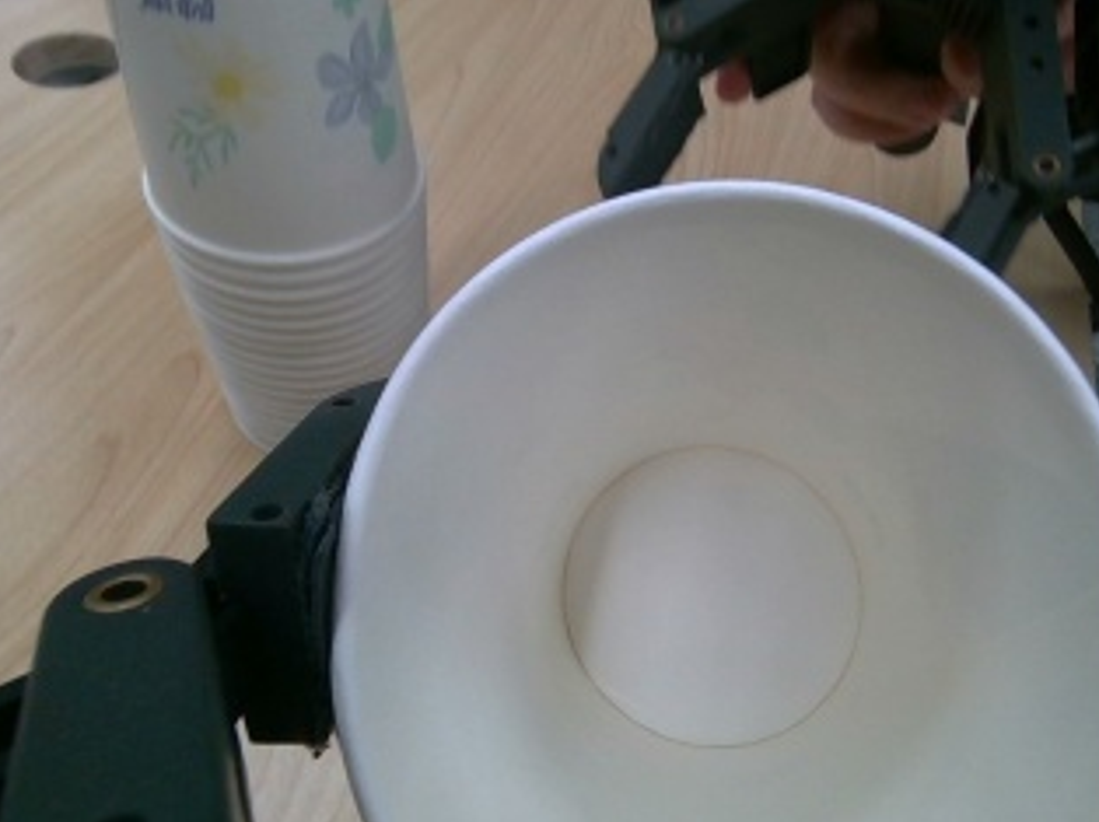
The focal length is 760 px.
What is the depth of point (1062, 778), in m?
0.071
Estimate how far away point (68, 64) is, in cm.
37.0
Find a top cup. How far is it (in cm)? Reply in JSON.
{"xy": [260, 75], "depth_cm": 15.7}
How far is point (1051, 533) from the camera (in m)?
0.076
